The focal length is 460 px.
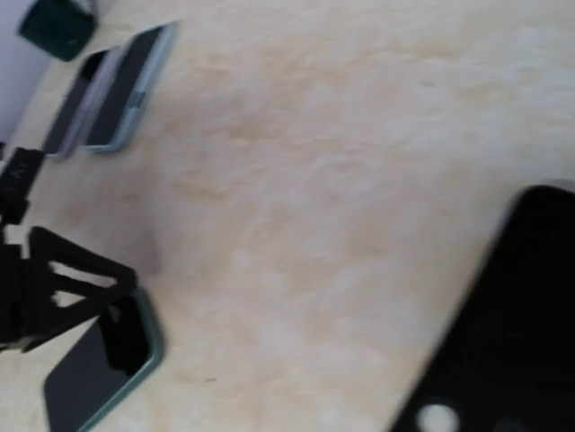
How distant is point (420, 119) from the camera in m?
0.256

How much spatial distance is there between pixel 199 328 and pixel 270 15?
0.264m

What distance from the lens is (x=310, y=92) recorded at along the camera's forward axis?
0.314m

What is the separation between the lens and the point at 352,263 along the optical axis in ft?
0.812

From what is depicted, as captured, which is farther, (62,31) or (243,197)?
(62,31)

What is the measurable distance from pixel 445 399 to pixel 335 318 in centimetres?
7.2

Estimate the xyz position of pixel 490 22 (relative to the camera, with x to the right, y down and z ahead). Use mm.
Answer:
(125, -117, 251)

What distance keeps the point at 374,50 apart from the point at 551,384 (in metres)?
0.227

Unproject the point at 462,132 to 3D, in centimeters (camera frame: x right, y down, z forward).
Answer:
(9.7, -4.5, 23.8)

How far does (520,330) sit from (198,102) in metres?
0.309

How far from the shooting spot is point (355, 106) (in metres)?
0.287

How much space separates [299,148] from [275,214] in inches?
1.85

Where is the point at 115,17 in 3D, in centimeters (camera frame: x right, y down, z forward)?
(-23.5, -27.8, 59.1)

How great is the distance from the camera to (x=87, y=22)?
606mm

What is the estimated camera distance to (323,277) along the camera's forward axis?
254 mm

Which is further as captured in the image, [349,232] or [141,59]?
[141,59]

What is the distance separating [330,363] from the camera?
0.764 ft

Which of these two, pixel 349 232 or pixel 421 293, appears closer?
pixel 421 293

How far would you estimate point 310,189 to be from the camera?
0.283 meters

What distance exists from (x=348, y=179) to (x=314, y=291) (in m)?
0.068

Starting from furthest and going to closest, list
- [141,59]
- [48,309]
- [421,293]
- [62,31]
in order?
[62,31] > [141,59] > [48,309] > [421,293]

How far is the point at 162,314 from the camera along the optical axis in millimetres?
317

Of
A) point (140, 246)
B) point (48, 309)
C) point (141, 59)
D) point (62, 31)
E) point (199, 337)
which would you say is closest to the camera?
point (48, 309)
